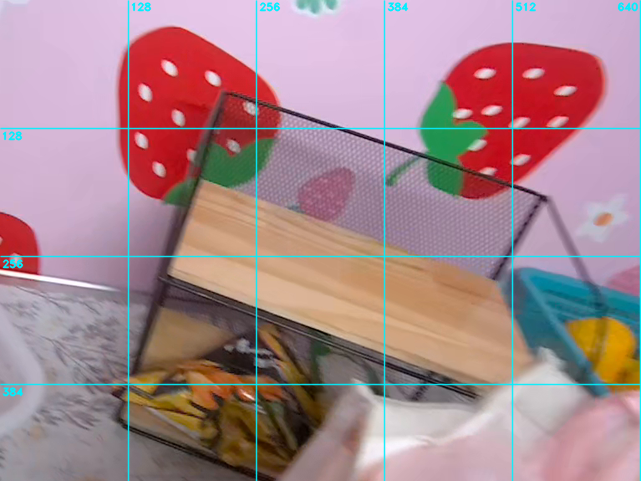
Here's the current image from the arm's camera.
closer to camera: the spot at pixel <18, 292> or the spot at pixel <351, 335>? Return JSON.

{"value": "spot at pixel <351, 335>"}

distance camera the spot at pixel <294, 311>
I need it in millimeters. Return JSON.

{"value_mm": 420}

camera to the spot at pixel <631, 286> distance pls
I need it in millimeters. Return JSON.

{"value_mm": 882}

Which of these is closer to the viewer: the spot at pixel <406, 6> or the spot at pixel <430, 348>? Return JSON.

{"value": "spot at pixel <430, 348>"}

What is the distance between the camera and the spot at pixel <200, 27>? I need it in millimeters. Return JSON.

{"value_mm": 520}

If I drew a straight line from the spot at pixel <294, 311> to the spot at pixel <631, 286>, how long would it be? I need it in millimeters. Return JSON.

{"value_mm": 612}

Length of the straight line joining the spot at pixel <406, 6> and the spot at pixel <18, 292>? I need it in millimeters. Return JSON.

{"value_mm": 470}

